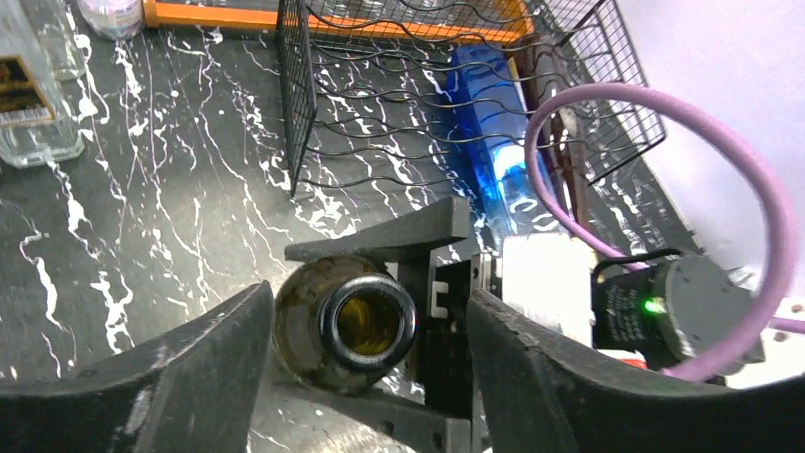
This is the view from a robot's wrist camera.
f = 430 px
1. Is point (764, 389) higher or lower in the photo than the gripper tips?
lower
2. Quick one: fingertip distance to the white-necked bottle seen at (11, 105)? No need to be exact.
32 cm
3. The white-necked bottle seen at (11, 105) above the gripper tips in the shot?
yes
